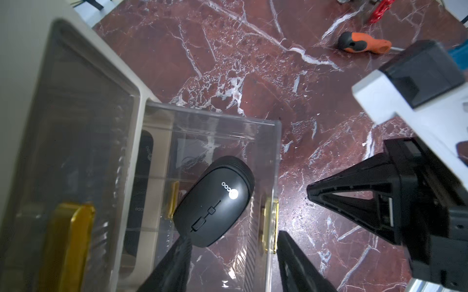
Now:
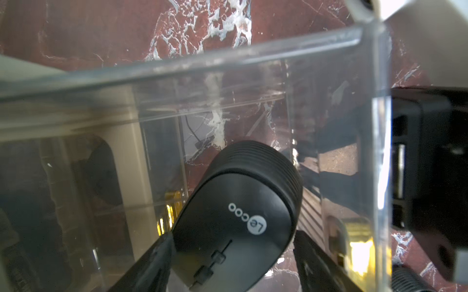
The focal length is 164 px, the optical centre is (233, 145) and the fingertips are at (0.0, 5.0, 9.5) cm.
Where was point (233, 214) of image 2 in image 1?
[223, 187]
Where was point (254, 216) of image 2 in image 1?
[233, 189]
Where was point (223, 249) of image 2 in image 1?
[215, 206]
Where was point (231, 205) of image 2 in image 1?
[223, 183]
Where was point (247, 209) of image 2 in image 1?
[230, 185]
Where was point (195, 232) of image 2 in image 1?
[200, 196]
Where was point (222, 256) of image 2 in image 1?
[214, 209]
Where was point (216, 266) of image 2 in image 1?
[209, 216]
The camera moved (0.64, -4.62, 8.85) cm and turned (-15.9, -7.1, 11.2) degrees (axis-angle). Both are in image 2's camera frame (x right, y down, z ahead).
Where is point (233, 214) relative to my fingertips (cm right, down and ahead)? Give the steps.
Same point in image 1: (223, 187)
Lens distortion: small
Without the rotation = (223, 187) rotated by (15.9, 7.1, -11.2) degrees = (247, 140)
Shift in y = 140 - 214 = -74 px
Pixels from centre = 140 - 145 = -5 px
Depth = (focal length · move down - pixels from centre · move ahead) / shift = (164 · (-4.62) - (-5) · 8.85) / (-74) = (-757.68 - (-44.25)) / (-74) = -713.43 / (-74) = 9.6 cm
Right of the camera ≈ 0.0 cm
Down from the camera ≈ 3.8 cm
Offset = (right, down, depth) - fingertips = (0.0, 3.8, 9.6) - (0.0, 5.0, 9.5) = (0.0, -1.2, 0.1) cm
Between the fingers? maybe
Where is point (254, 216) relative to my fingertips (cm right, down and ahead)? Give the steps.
Same point in image 1: (233, 189)
Lens distortion: small
Without the rotation = (233, 189) rotated by (15.9, 7.1, -11.2) degrees = (257, 140)
Shift in y = 140 - 216 = -76 px
Pixels from centre = 140 - 145 = -5 px
Depth = (focal length · move down - pixels from centre · move ahead) / shift = (164 · (-4.62) - (-5) · 8.85) / (-76) = (-757.68 - (-44.25)) / (-76) = -713.43 / (-76) = 9.4 cm
Right of the camera ≈ 1.2 cm
Down from the camera ≈ 3.8 cm
Offset = (right, down, depth) - fingertips = (1.2, 3.8, 9.4) - (0.0, 5.0, 9.5) = (1.2, -1.2, -0.1) cm
Between the fingers? maybe
